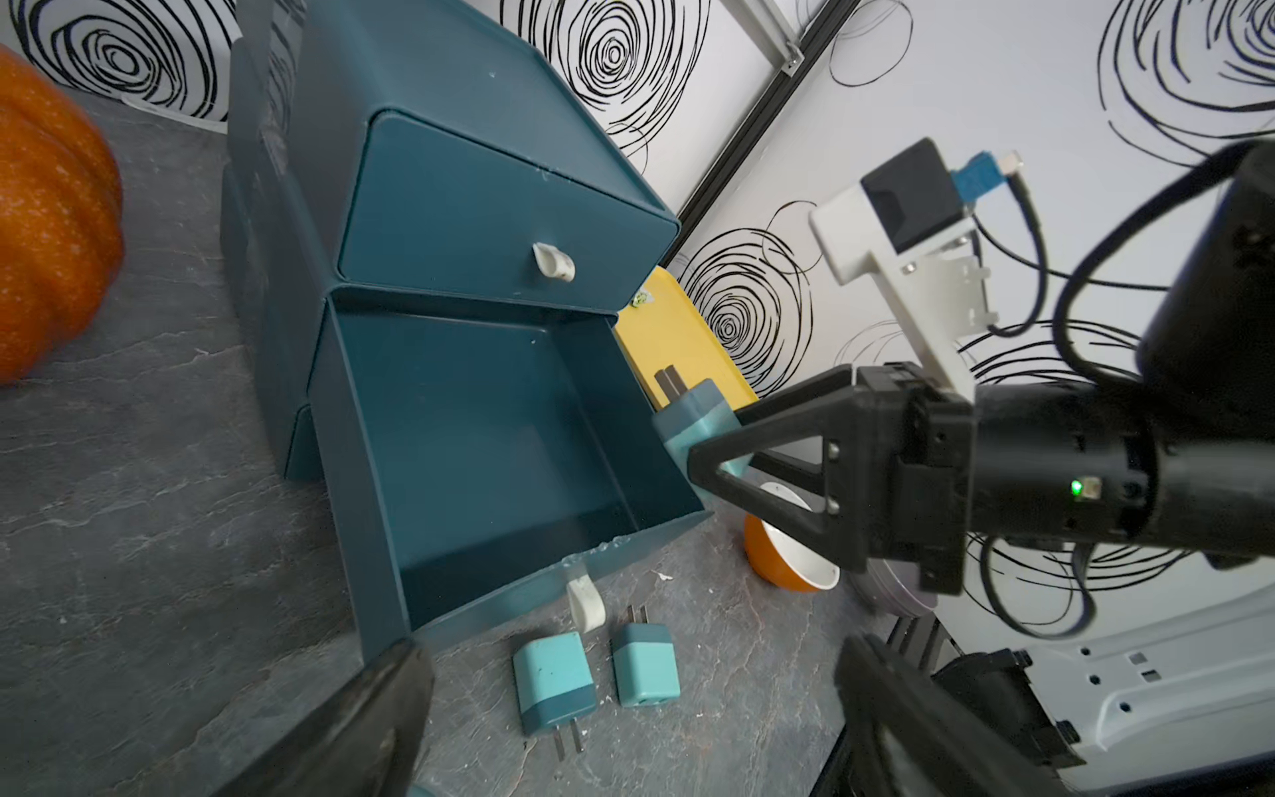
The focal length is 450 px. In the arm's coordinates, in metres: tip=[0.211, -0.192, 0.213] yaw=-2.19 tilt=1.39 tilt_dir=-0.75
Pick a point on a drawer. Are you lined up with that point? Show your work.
Drawer: pixel (502, 474)
Spot straight below the gripper: below the picture
Gap right in the picture ≈ -0.004 m
Gap up in the picture ≈ 0.144 m
Picture right, in the arm's axes = (cos(yaw), sin(yaw)) = (cos(-2.19), sin(-2.19)) = (-0.580, -0.814)
Picture up, in the arm's axes = (-sin(yaw), cos(yaw)) = (0.814, -0.580)
Move = gap right · picture right + gap up · picture up = -0.004 · (-0.580, -0.814) + 0.144 · (0.814, -0.580) = (0.120, -0.080) m
New position = tip + move = (0.211, -0.192) + (0.120, -0.080) = (0.331, -0.272) m
Length of the move = √(0.120² + (-0.080)²) = 0.144 m
Lined up (within 0.02 m)? 0.144 ≥ 0.02, so no
